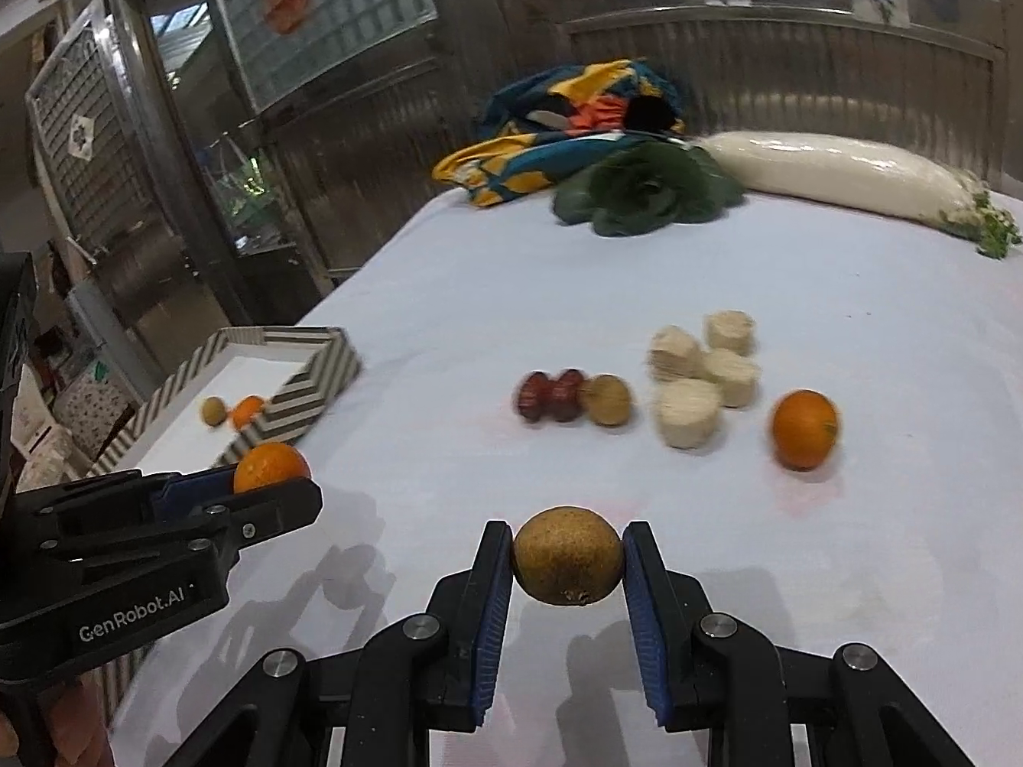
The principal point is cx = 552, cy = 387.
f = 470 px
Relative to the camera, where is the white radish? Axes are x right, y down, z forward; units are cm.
(28.5, -22.0, 31.9)
